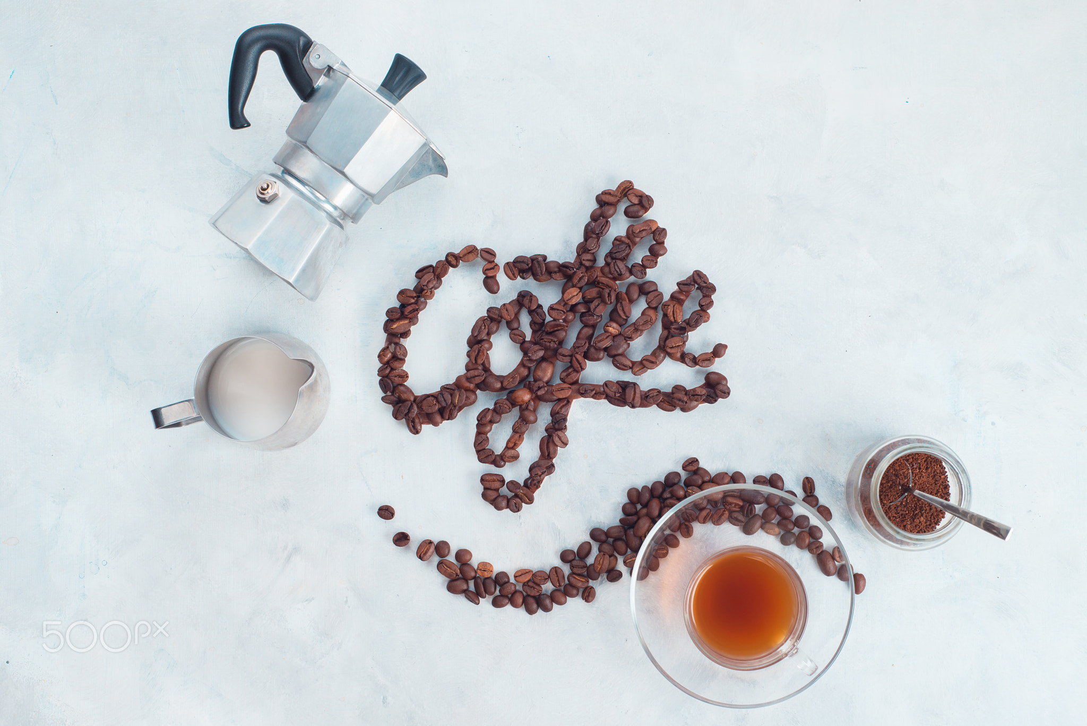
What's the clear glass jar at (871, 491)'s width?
About 0.067 meters, judging by the image.
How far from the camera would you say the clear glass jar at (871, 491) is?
The depth is 0.499 meters.
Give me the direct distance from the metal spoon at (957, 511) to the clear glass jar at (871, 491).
~0.049 meters
